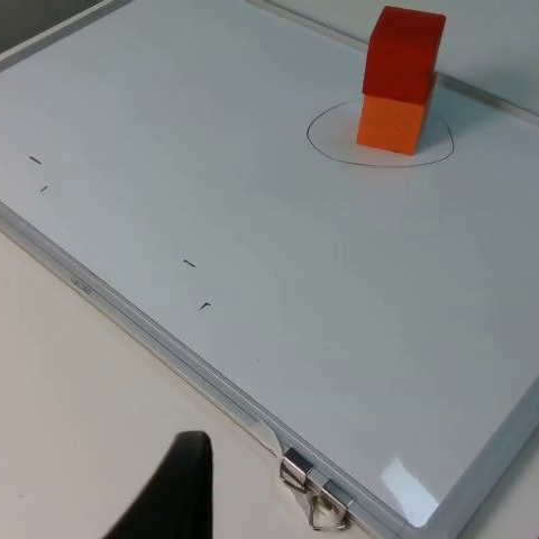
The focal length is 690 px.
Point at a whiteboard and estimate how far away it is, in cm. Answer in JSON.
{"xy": [392, 308], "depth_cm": 48.1}
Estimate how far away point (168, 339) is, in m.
0.472
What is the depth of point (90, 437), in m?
0.432
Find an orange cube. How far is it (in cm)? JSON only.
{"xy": [392, 124], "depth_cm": 55.9}
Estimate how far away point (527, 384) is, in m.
0.440
